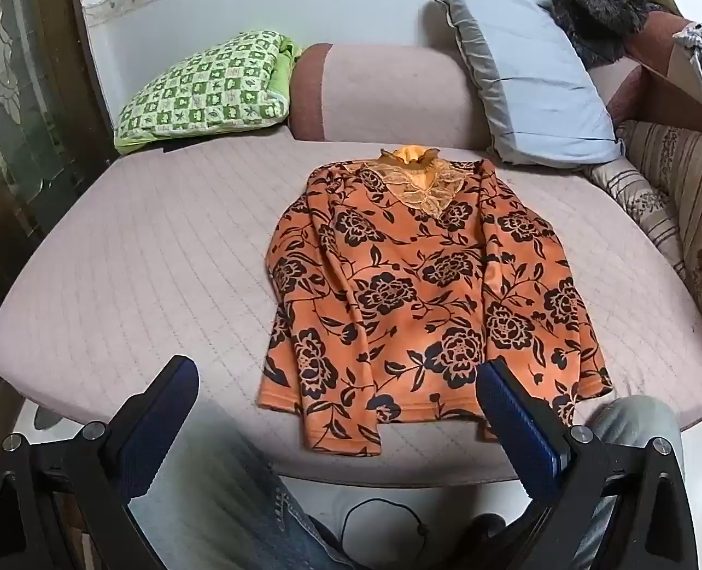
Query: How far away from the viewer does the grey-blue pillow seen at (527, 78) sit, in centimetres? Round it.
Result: 58
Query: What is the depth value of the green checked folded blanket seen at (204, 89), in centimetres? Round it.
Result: 66
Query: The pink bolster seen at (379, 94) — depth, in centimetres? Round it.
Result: 71
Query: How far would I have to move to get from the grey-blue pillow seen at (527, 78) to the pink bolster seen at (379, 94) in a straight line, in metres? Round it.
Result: 0.36
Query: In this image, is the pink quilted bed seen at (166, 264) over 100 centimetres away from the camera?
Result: No.
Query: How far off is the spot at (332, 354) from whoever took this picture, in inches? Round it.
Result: 13
